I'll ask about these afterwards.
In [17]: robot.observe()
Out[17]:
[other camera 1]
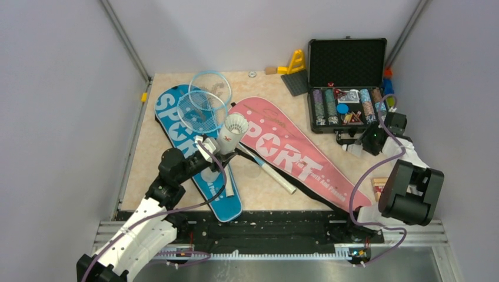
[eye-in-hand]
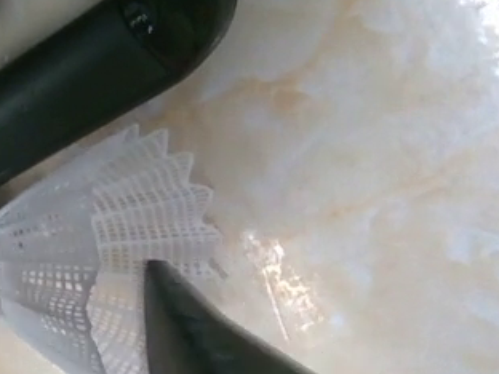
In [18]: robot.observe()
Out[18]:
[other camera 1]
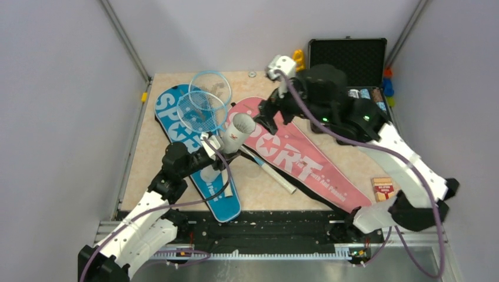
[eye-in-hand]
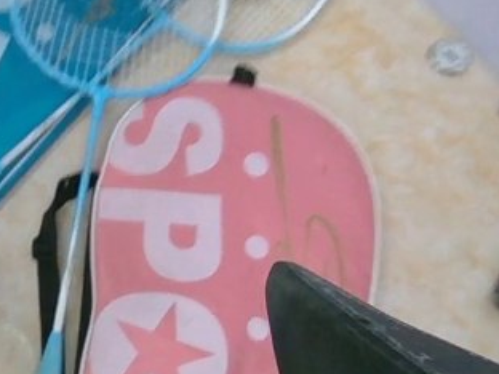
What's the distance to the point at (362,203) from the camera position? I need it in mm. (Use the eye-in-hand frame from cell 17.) 177 millimeters
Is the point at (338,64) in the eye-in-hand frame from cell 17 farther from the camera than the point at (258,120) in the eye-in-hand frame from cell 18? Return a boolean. false
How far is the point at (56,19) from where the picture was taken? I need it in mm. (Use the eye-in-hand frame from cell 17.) 168 millimeters
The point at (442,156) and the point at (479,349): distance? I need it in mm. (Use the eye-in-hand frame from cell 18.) 175 millimeters
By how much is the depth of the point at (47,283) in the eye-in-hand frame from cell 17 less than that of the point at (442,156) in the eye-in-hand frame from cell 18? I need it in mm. 538 millimeters
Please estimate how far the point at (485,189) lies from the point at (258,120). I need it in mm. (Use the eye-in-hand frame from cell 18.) 222 millimeters
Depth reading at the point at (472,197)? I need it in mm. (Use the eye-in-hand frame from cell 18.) 687 millimeters
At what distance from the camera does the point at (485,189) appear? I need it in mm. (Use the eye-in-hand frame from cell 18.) 694 millimeters
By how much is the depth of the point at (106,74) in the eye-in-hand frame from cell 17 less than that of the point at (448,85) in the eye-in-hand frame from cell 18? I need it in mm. 577 millimeters
